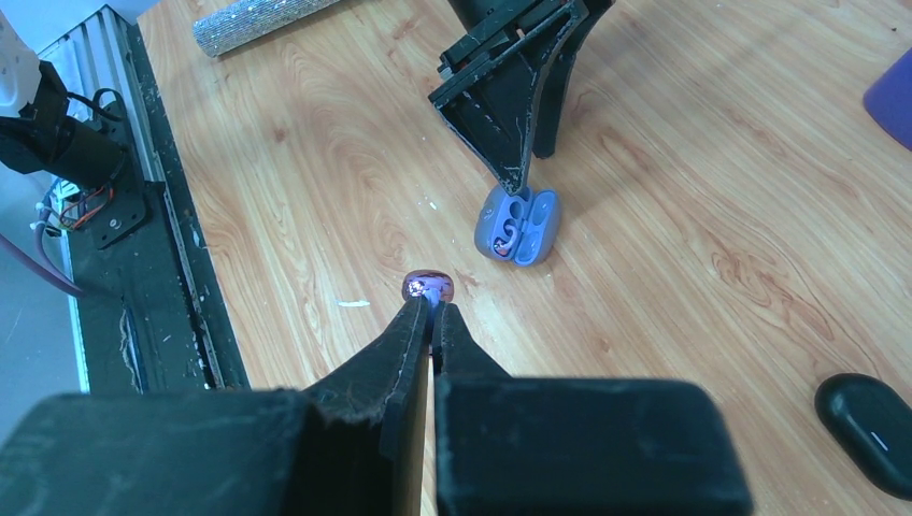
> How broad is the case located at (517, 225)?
I'd put it at 0.058 m.
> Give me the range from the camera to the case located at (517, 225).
It's 0.342 m away.
